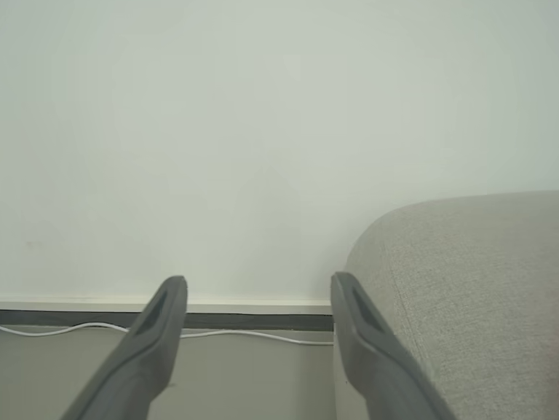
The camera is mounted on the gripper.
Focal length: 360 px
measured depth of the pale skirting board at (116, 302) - 73.1cm
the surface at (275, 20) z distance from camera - 48.8cm
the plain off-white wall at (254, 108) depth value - 54.1cm
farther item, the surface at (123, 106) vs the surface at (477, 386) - The surface at (123, 106)
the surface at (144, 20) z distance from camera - 49.1cm
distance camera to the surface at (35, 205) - 63.5cm
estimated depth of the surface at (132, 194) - 61.5cm
